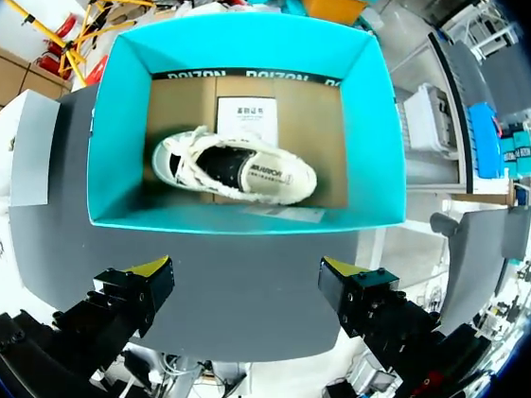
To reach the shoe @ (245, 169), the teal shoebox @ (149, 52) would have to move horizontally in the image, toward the right.
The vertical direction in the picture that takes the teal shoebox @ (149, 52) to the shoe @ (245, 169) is down.
